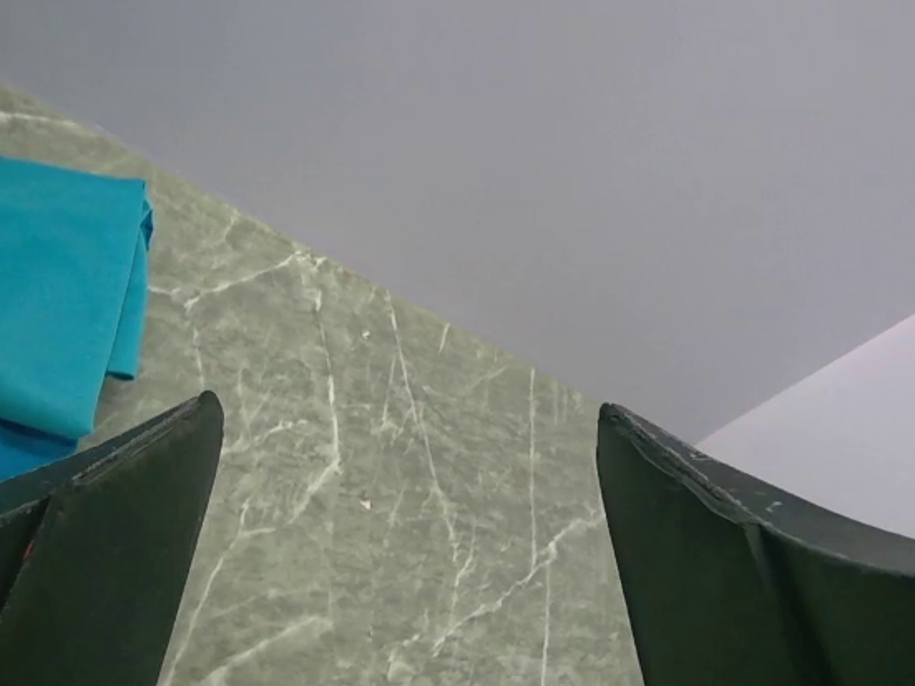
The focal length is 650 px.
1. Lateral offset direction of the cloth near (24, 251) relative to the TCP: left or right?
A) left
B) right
A) left
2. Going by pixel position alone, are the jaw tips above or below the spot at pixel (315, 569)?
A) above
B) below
A) above
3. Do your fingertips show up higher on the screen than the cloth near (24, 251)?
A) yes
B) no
B) no
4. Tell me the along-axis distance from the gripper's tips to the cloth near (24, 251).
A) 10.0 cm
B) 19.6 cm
B) 19.6 cm
